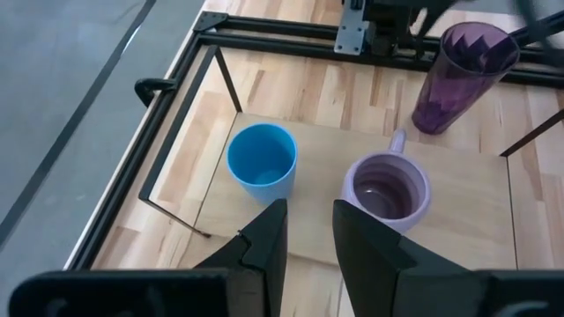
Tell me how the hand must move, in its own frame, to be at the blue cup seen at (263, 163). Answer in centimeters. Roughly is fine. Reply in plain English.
Using the gripper's own axes, the move from the fingertips to the blue cup seen at (263, 163) is 4 cm to the left, 8 cm down and 27 cm forward.
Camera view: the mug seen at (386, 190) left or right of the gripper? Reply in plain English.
The side of the gripper that the mug seen at (386, 190) is on is the right.
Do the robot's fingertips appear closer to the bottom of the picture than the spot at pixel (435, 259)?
No.
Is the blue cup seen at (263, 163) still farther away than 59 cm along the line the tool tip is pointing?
No.
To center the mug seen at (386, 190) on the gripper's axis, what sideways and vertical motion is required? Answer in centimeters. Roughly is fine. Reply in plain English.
To line the gripper up with the mug seen at (386, 190) in its own frame, it should move 11 cm to the right and 10 cm down.
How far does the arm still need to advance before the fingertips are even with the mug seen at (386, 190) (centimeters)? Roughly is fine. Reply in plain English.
The remaining forward travel before the fingers are even with the mug seen at (386, 190) is 22 cm.
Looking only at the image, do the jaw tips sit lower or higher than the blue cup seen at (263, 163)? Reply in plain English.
The jaw tips are lower in the image.
